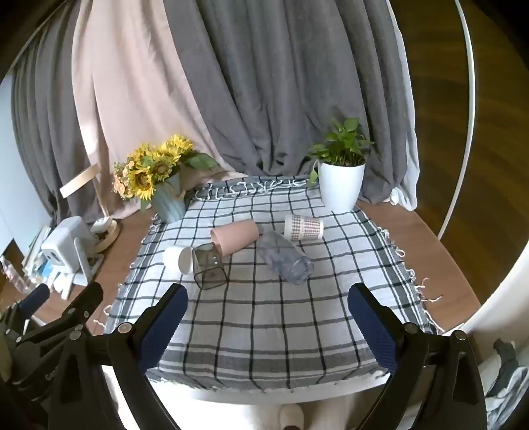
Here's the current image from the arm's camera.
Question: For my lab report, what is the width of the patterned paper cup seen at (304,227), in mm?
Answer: 56 mm

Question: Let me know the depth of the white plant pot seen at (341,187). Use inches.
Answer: 20.9 in

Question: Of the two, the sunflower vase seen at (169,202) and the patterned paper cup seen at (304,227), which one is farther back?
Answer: the sunflower vase

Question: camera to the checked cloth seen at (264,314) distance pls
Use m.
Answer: 0.360 m

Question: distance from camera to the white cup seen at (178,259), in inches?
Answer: 16.5 in

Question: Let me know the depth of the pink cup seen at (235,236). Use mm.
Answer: 471 mm

